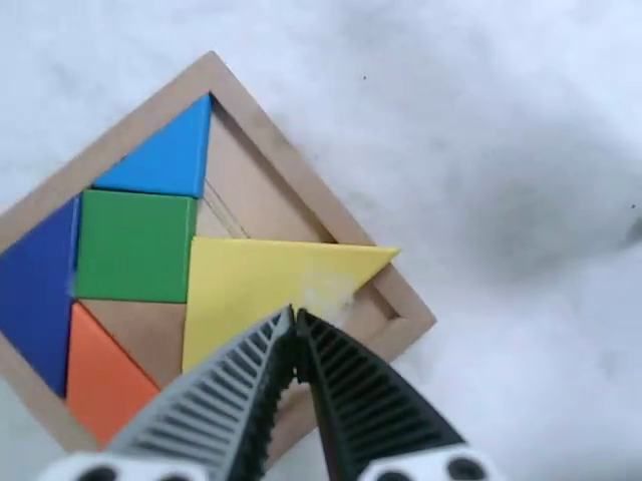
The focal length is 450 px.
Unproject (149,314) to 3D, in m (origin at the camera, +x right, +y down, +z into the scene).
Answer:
(-0.056, 0.024, 0.149)

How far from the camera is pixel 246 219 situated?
0.158 meters

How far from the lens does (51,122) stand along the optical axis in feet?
0.510

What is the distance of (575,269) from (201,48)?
0.154m

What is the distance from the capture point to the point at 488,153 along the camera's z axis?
0.163 metres

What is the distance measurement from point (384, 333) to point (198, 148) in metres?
0.088

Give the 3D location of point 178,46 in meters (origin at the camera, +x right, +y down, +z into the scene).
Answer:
(-0.050, -0.067, 0.158)

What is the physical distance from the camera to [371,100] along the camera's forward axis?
0.161 metres

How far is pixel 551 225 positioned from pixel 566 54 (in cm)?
6.2

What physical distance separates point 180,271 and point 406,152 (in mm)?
88

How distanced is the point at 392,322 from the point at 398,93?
8.1cm

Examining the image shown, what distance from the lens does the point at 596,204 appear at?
0.540 feet

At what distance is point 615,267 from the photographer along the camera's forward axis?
0.541 ft

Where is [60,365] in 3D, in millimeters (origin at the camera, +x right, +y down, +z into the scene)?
(-84, 40, 147)

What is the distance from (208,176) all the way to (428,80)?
0.085 metres

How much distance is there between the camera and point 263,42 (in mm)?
159

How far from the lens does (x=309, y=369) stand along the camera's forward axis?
11.2cm

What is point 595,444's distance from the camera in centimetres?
16.4
